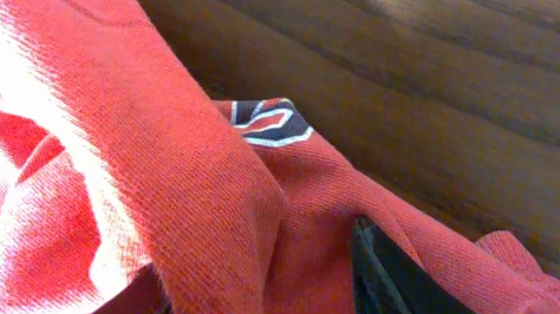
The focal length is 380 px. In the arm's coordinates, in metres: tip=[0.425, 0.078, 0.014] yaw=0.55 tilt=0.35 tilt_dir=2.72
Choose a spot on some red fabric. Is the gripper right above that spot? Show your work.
Red fabric: pixel (54, 66)
Going straight down, the gripper lands at: (277, 248)
Offset right in the picture ≈ -0.045 m
Offset up in the picture ≈ 0.045 m
Picture right, in the arm's axes = (cos(yaw), sin(yaw)) = (cos(0.55), sin(0.55)) = (0.853, 0.523)
Picture up, in the arm's axes = (-sin(yaw), cos(yaw)) = (-0.523, 0.853)
Move = offset right × picture right + offset up × picture up = -0.045 × (0.853, 0.523) + 0.045 × (-0.523, 0.853) = (-0.062, 0.015) m
Target = tip + move = (0.425, 0.078) + (-0.062, 0.015) = (0.363, 0.093) m
Distance to move = √((-0.062)² + 0.015²) = 0.064 m
Lined up (within 0.02 m)? 0.064 ≥ 0.02, so no
